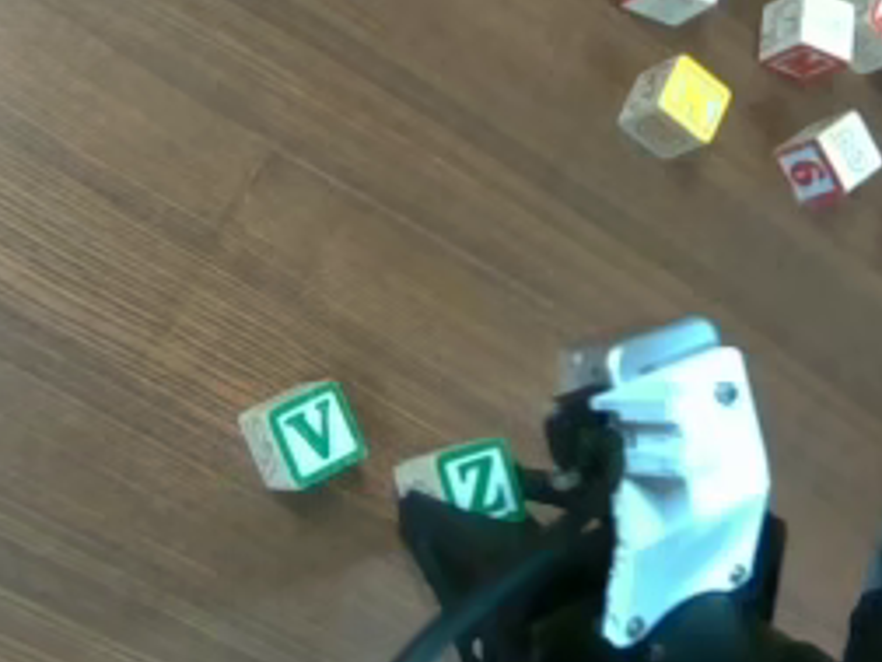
Prompt: How far away from the viewer does the cube located at (x=302, y=432) sit?
Response: 39.2 cm, roughly.

Prompt: How wide is the cube located at (x=302, y=432), for grasping purposes?
Response: I'd put it at 3.6 cm.

